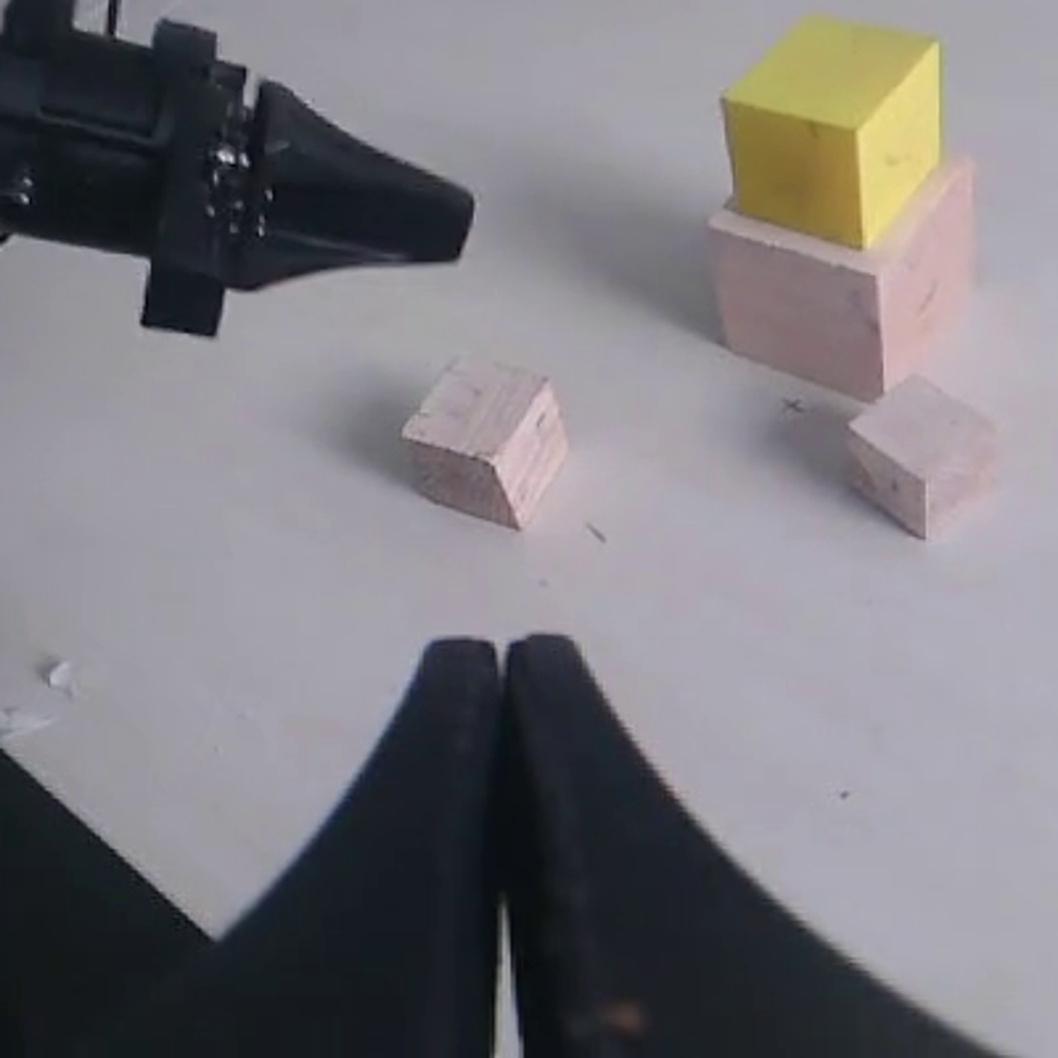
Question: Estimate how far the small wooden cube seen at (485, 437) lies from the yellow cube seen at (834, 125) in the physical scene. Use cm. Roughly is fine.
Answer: 19 centimetres

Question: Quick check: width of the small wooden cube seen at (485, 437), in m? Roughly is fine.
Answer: 0.07 metres

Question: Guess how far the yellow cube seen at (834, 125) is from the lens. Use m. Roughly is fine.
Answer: 0.49 metres

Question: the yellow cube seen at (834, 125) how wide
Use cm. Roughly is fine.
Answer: 9 centimetres

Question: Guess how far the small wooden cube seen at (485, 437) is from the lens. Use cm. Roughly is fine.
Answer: 55 centimetres

